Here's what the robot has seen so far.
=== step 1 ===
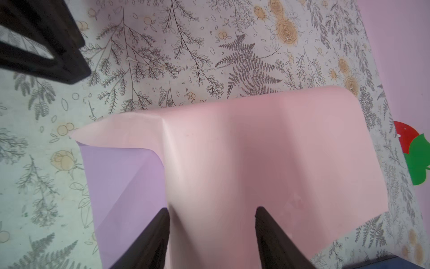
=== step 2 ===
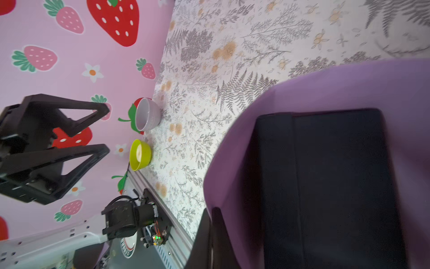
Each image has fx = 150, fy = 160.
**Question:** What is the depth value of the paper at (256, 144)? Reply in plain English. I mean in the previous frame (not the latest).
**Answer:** 4.6 inches from the camera.

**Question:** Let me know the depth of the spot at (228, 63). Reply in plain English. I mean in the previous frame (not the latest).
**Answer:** The spot at (228, 63) sits about 8.2 inches away.

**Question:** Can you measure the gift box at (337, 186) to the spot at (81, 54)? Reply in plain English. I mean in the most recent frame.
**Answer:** It's about 28.9 inches.

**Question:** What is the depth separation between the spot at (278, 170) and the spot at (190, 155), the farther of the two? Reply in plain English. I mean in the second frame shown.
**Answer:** By about 13.3 inches.

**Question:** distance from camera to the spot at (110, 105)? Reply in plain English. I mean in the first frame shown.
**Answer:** Roughly 6.2 inches from the viewpoint.

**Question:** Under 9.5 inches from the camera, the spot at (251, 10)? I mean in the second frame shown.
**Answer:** No.

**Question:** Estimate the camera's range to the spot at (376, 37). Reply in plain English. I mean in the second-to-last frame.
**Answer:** I'd say 13.7 inches.

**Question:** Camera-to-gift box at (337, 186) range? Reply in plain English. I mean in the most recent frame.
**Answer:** About 3.5 inches from the camera.

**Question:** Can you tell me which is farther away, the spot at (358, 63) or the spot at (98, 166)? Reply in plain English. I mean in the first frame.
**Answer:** The spot at (358, 63) is further.

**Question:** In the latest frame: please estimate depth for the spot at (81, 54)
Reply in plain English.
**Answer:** About 20.4 inches.

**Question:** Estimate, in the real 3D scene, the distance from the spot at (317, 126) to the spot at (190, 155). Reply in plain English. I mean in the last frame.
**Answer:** Close to 14.8 inches.

